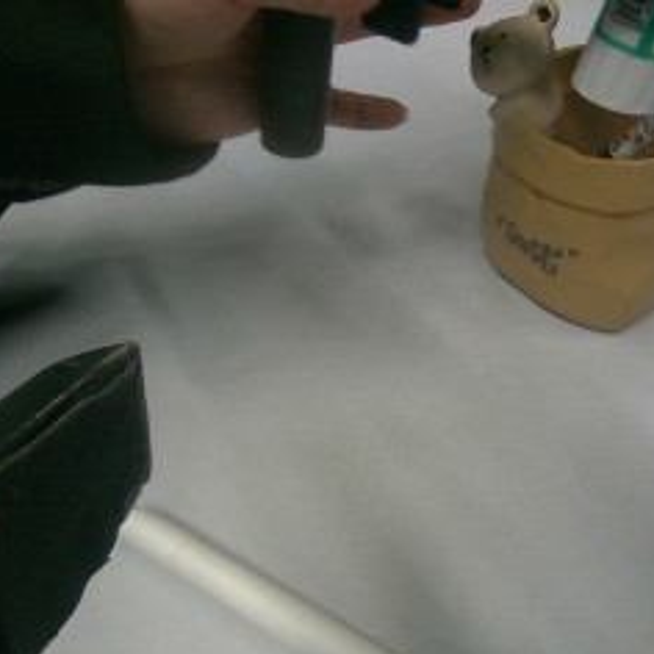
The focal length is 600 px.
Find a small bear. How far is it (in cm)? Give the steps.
Position in the image: (511, 45)
Edges: (472, 67), (549, 64)
Span in pixels = √((549 - 472)² + (67 - 64)²) = 77 px
Real span ≈ 2.4 cm
Distance = focal length · real span / span in pixels = 600 · 2.4 / 77 = 18.7 cm
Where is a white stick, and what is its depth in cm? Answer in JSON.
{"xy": [275, 605], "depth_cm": 17.1}
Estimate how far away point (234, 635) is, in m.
0.178
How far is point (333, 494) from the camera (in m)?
0.203
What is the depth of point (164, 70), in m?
0.196
